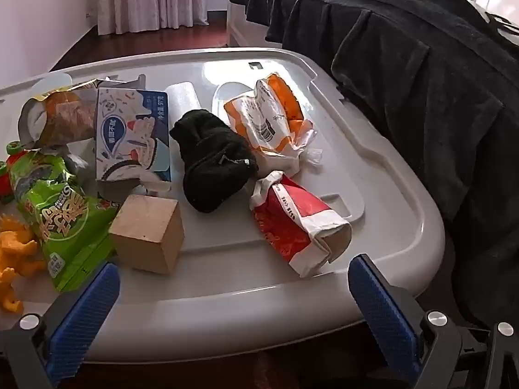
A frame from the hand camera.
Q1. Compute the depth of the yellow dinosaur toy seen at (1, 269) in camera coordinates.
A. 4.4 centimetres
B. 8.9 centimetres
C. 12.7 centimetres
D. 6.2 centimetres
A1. C. 12.7 centimetres

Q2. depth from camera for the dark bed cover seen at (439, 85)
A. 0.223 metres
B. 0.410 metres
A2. A. 0.223 metres

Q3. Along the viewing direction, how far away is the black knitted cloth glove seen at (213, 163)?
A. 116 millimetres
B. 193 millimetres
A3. B. 193 millimetres

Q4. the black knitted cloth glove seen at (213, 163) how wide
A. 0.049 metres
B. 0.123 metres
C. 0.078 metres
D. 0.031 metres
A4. A. 0.049 metres

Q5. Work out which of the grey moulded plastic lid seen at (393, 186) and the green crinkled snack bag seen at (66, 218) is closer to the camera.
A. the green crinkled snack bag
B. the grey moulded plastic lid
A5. A. the green crinkled snack bag

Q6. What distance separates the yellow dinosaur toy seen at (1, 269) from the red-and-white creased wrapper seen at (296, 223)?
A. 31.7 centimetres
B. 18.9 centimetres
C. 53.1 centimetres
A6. B. 18.9 centimetres

